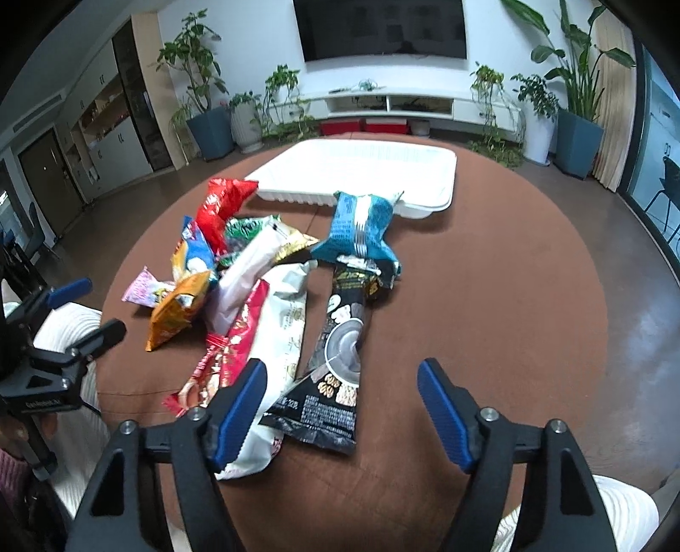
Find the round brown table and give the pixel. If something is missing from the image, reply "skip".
(489, 297)

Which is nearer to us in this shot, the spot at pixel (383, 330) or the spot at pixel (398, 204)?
The spot at pixel (383, 330), by the look of it.

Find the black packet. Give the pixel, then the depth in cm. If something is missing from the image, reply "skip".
(344, 340), 13.8 centimeters

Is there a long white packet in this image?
Yes.

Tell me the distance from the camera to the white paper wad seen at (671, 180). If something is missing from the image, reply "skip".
skip

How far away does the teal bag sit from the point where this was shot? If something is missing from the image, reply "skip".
It's about 19.1 centimeters away.

